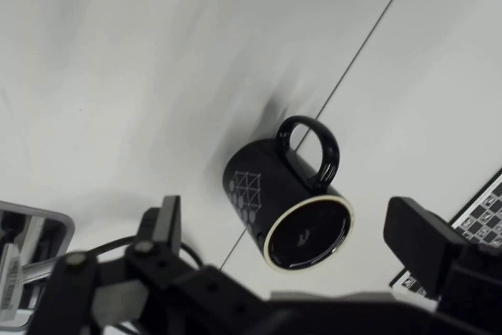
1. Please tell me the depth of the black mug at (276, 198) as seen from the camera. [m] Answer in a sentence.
The black mug at (276, 198) is at a depth of 0.297m.
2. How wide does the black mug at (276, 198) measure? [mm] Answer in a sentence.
To fit around the black mug at (276, 198), the fingers should spread 87mm.
